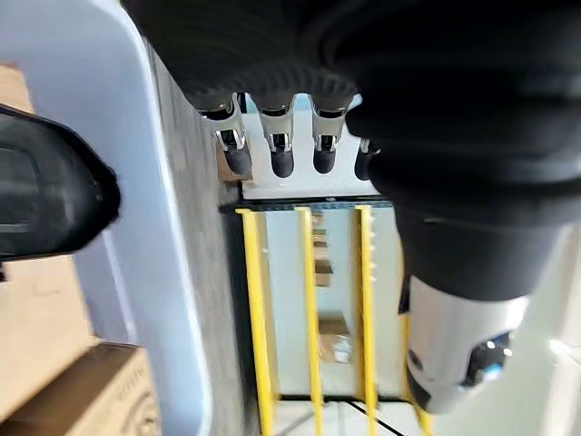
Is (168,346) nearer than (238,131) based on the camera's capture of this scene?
No

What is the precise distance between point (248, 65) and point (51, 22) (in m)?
0.271

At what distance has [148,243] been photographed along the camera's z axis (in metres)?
0.330

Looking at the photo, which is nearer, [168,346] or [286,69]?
[286,69]

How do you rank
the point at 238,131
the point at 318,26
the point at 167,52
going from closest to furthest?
the point at 318,26
the point at 167,52
the point at 238,131

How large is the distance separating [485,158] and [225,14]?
0.061 meters

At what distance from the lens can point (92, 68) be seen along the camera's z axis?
26.9 centimetres

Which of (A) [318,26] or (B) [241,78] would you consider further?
(B) [241,78]

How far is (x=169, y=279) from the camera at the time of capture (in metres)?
0.343

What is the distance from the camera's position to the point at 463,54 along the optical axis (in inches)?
1.77

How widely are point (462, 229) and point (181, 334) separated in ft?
1.232

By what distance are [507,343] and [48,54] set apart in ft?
1.252

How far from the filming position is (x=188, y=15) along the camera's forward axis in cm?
6.5

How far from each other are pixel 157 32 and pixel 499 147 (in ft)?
0.266

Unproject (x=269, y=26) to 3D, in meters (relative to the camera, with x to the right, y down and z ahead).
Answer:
(-0.006, -0.045, 0.062)

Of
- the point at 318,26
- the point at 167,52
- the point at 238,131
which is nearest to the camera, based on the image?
the point at 318,26

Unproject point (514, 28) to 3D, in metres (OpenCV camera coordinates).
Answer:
(0.031, -0.030, 0.041)

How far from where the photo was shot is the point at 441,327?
6.8 centimetres

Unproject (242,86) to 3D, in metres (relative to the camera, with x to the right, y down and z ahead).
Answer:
(-0.017, -0.046, 0.089)

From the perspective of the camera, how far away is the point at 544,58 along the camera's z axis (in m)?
0.041

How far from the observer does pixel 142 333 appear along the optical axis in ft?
1.155

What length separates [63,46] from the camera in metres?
0.252

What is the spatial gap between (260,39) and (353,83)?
25mm
